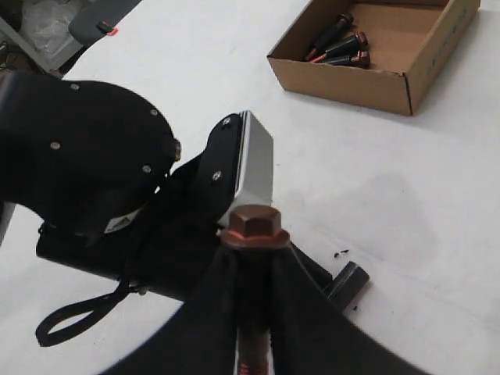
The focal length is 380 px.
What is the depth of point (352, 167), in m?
0.315
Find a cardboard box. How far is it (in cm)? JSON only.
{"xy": [414, 35], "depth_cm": 36.2}
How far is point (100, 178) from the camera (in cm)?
15.5
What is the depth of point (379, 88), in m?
0.312
